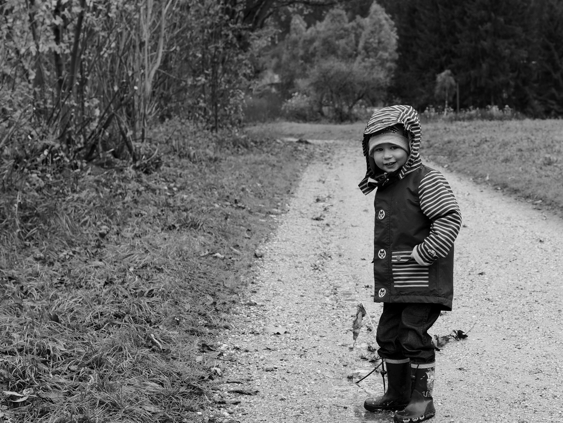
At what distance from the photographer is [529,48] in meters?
35.1

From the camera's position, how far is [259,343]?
462cm

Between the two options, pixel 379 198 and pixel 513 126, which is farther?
pixel 513 126

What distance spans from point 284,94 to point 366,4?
1912cm

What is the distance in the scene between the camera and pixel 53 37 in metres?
7.29

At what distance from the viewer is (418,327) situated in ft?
10.9

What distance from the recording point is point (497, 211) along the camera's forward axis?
9.09 metres

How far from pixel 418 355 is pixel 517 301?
2.39 m

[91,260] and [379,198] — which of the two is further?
[91,260]

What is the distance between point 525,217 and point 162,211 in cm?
491

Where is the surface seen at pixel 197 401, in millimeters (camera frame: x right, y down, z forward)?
(-494, 1117, 3677)

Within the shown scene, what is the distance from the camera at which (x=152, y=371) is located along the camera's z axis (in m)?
3.87

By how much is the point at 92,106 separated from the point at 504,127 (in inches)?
524

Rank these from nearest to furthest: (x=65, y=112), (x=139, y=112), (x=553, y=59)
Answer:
(x=65, y=112) → (x=139, y=112) → (x=553, y=59)

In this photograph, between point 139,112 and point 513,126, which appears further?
point 513,126

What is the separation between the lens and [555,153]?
484 inches

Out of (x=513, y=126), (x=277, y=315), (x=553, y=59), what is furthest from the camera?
(x=553, y=59)

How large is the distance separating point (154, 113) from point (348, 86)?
21903mm

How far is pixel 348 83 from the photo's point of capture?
31.1 metres

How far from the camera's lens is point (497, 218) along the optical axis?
8661mm

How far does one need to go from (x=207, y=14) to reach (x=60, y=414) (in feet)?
38.2

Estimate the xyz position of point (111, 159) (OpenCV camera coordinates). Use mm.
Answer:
(-2583, -780, 9452)

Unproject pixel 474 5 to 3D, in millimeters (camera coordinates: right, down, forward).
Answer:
(10444, -11126, 34115)
